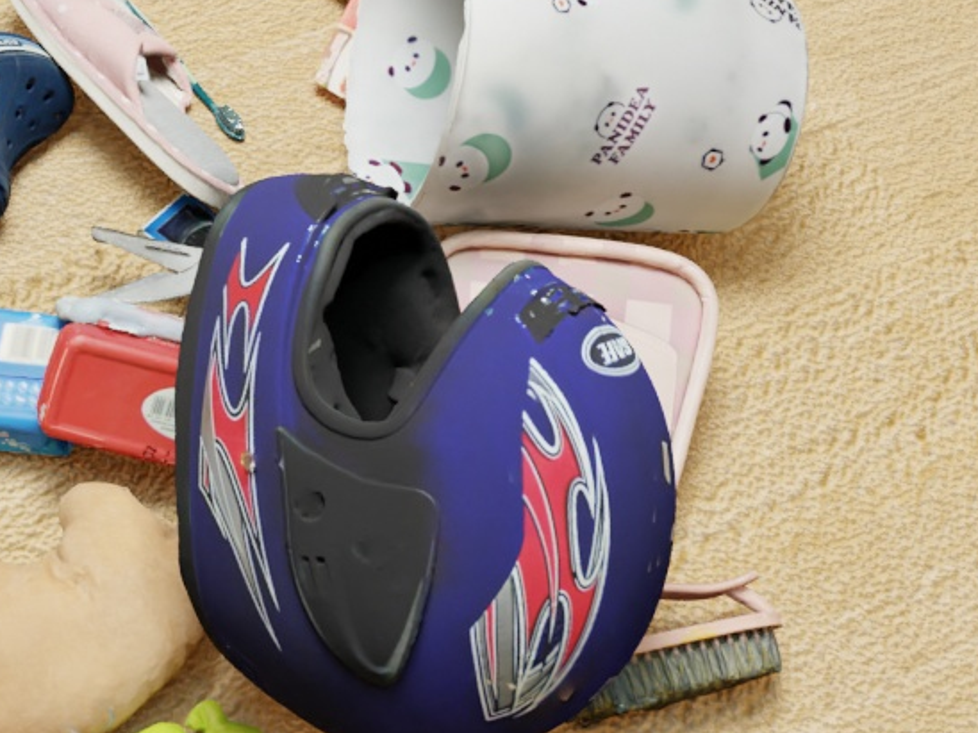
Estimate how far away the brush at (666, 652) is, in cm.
97.6
